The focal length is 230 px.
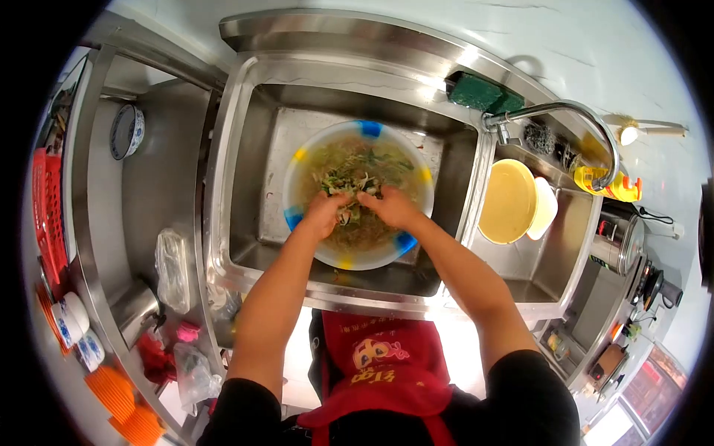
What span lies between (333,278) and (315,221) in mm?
175

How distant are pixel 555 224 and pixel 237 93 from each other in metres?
1.099

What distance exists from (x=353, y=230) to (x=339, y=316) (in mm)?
242

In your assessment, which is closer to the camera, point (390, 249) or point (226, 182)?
point (226, 182)

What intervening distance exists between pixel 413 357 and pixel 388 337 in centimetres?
8.6

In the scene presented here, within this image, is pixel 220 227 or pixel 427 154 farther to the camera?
pixel 427 154

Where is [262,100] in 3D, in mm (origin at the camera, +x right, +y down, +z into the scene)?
(-249, -315, 422)

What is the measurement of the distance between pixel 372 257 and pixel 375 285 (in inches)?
3.30

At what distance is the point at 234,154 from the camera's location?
39.6 cm

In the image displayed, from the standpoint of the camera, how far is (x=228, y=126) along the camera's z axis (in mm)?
373

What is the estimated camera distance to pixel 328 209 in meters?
0.444

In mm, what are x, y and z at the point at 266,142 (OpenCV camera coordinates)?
(-280, -251, 540)

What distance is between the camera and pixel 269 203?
24.29 inches

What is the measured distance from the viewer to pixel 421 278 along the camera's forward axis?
0.616 metres

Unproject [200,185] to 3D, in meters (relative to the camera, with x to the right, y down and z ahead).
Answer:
(-0.503, -0.147, 0.531)

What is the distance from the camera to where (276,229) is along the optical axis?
649mm

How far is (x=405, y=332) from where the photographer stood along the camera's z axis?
569 millimetres

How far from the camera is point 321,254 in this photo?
22.65 inches

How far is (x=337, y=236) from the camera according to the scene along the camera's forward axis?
60.0 cm

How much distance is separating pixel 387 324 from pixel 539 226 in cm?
63.3
